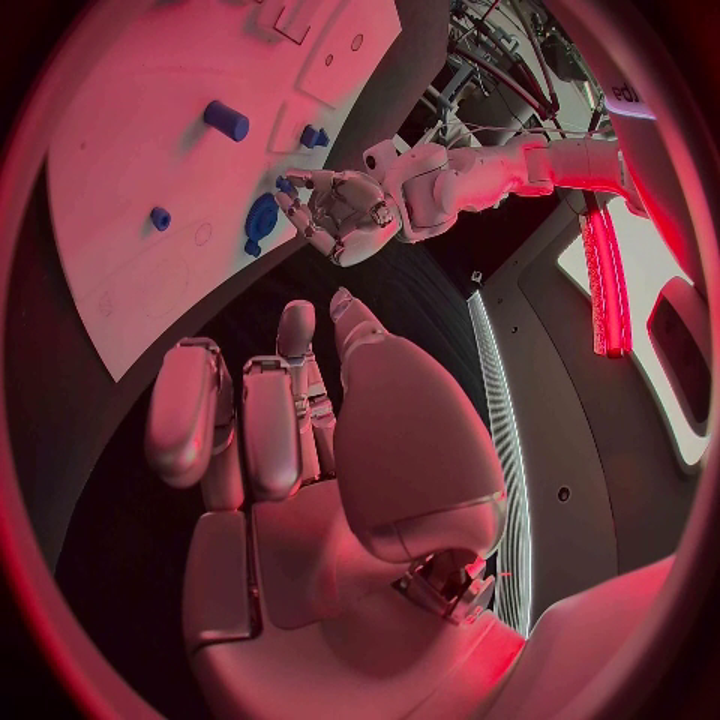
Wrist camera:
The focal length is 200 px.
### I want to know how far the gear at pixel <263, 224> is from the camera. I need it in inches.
About 9.7 in.

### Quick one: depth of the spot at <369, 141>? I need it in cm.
About 40.9 cm.

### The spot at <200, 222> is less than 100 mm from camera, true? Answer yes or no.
No.

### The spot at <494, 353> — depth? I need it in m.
About 1.981 m.

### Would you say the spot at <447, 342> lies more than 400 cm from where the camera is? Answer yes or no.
No.

